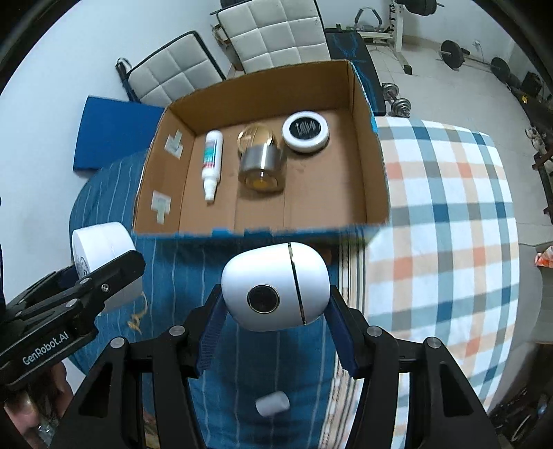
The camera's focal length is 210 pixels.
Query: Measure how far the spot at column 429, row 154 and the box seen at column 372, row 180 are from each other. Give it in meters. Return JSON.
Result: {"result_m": 0.169}
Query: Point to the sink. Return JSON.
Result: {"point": null}
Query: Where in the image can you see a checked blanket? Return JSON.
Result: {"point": [449, 225]}
